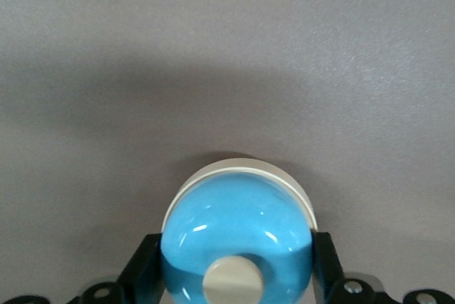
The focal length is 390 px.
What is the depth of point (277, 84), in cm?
17.3
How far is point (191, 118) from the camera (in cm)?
17.4
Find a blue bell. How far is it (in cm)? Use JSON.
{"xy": [236, 257], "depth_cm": 12.4}
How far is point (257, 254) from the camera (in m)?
0.13
